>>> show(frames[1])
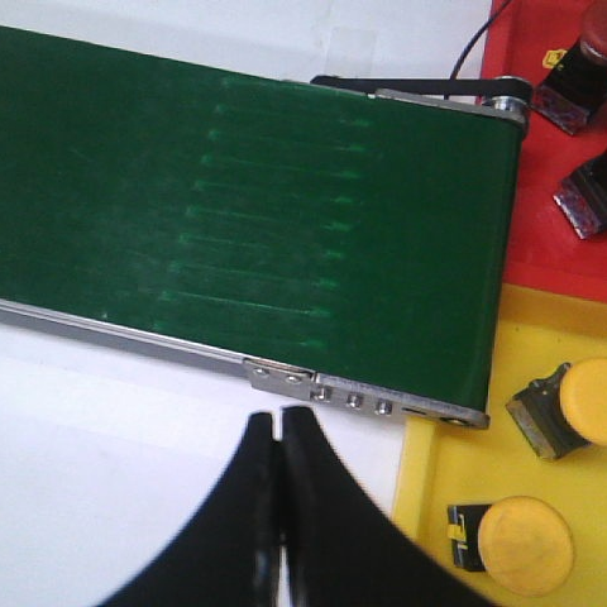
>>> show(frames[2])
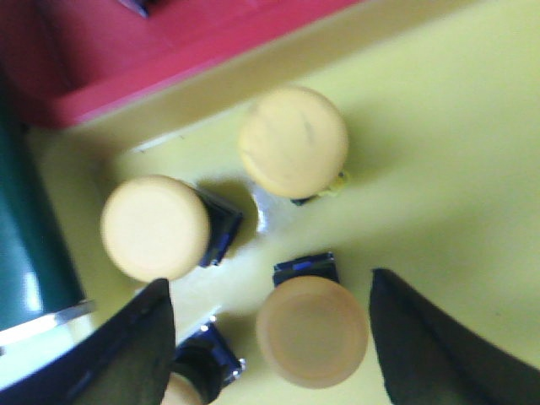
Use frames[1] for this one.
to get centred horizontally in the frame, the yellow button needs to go left.
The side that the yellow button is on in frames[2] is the left.
